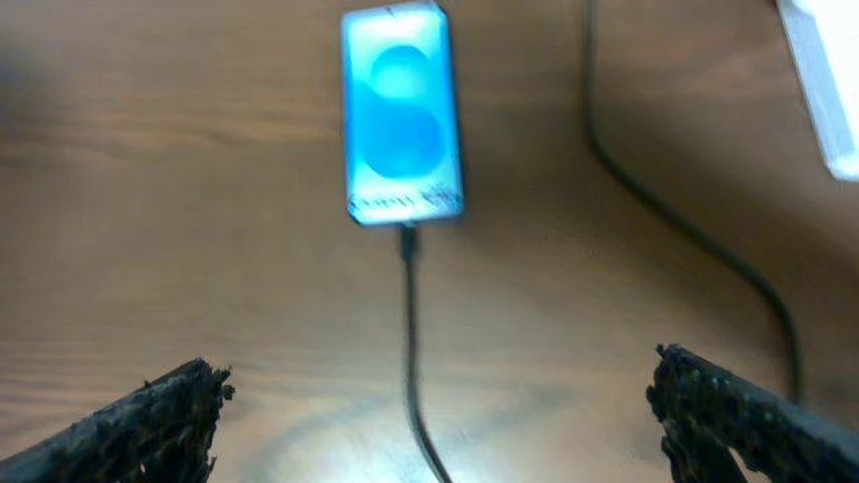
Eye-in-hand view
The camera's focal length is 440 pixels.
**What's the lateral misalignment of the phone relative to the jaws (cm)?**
left 2 centimetres

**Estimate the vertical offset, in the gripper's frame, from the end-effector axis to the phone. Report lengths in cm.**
up 2 centimetres

